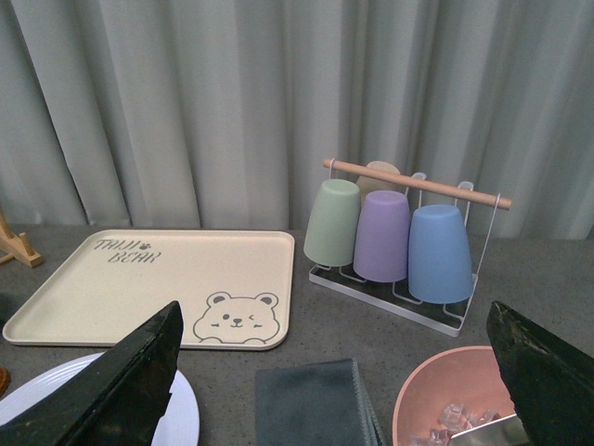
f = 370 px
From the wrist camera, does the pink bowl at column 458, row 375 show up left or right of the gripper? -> Right
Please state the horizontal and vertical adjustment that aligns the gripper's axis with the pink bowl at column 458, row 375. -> Right by 0.141m, then down by 0.220m
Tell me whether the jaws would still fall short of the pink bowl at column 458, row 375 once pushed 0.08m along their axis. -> Yes
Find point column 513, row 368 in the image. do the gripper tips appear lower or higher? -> Higher
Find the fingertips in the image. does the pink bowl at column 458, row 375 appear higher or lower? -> Lower
